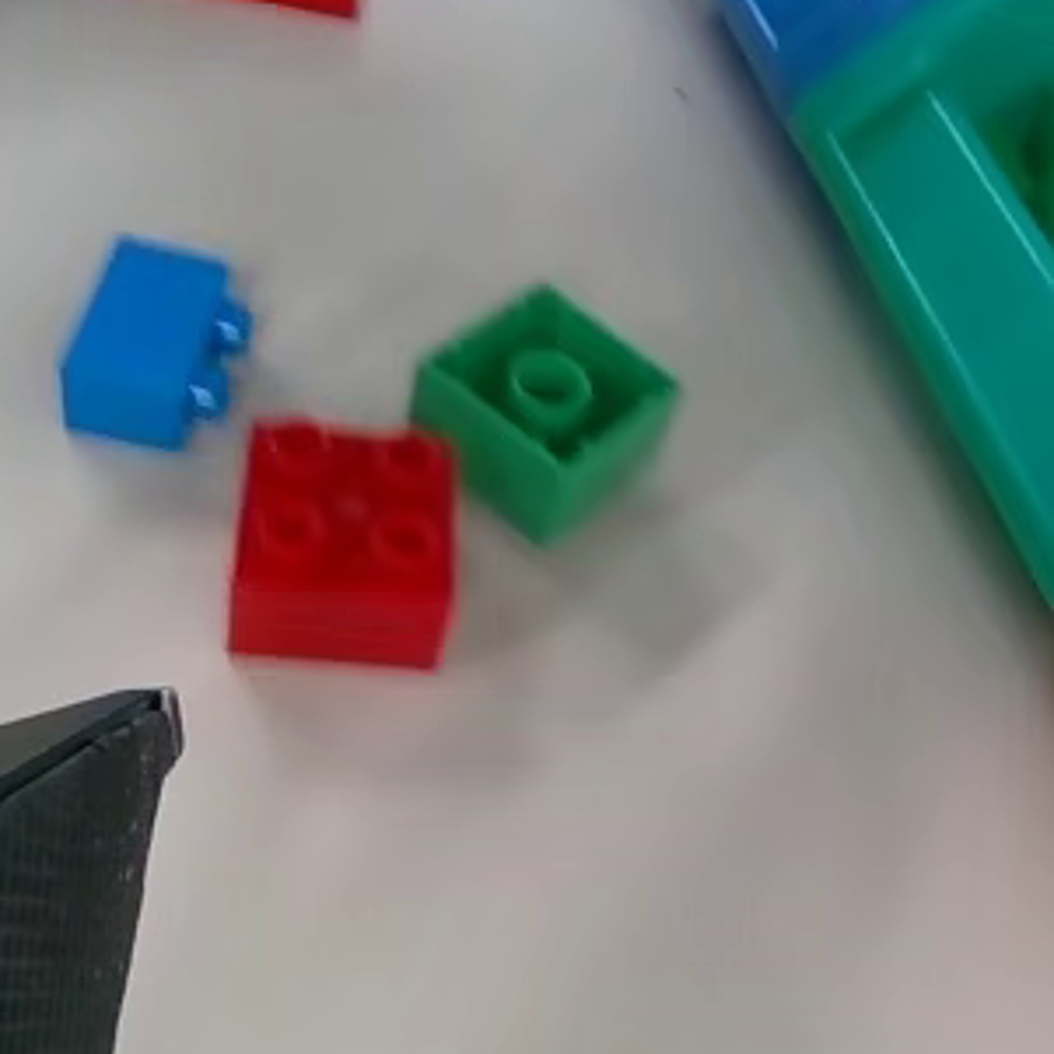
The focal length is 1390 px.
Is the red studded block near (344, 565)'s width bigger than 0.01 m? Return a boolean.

True

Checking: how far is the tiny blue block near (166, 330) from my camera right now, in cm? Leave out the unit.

21.4

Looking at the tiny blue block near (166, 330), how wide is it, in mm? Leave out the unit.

23

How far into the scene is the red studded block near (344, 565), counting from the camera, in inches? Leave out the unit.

7.6

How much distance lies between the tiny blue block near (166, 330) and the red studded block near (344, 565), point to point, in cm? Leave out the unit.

5.3

